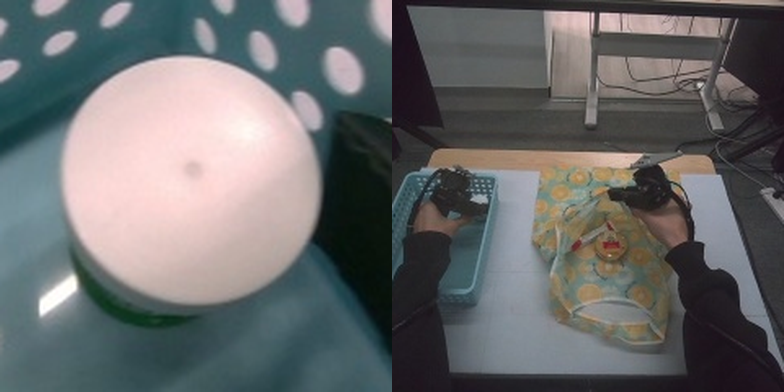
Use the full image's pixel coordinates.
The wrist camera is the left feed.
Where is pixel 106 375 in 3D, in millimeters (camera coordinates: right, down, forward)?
(-21, 41, 130)

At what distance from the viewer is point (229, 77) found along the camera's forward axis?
0.095m

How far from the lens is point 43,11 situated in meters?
0.115

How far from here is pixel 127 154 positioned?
0.294ft

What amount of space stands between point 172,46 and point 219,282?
0.082m

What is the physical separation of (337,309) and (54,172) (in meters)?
0.077

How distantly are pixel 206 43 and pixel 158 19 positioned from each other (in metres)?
0.015

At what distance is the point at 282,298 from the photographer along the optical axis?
0.141 meters

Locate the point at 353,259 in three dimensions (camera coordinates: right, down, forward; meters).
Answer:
(0.023, 0.010, 0.090)

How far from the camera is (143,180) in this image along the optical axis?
8.9 cm

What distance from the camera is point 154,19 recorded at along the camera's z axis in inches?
5.49

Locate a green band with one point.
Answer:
(140, 311)

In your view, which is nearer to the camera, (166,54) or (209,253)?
(209,253)

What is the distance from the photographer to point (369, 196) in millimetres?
84

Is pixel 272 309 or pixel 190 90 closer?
pixel 190 90

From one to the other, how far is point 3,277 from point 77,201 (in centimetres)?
5.6

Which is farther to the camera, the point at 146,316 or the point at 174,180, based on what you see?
the point at 146,316

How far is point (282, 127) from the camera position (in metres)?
0.094
